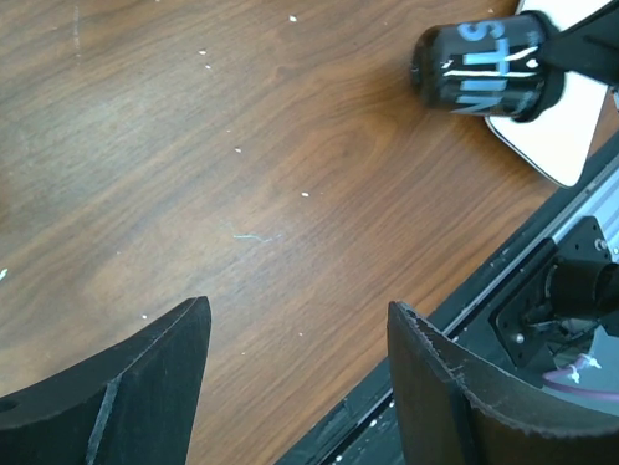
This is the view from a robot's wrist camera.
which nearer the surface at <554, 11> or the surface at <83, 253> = The surface at <83, 253>
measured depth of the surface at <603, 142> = 59cm
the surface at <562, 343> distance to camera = 53cm
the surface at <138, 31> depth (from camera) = 33cm
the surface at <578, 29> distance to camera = 32cm
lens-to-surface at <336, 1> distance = 40cm
